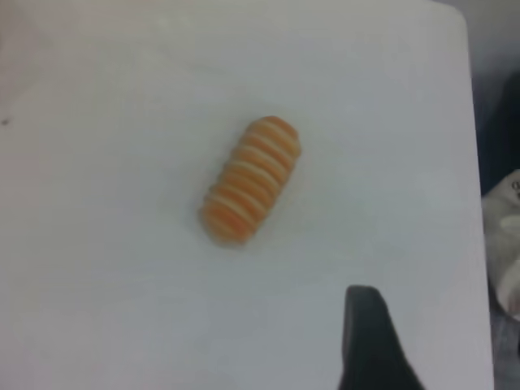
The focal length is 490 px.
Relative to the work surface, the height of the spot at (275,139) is 3.9 centimeters.
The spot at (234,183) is 4.2 centimeters above the work surface.
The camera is 44.9 centimeters above the work surface.
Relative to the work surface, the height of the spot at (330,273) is 0.0 centimeters.
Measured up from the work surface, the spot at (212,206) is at 3.7 centimeters.
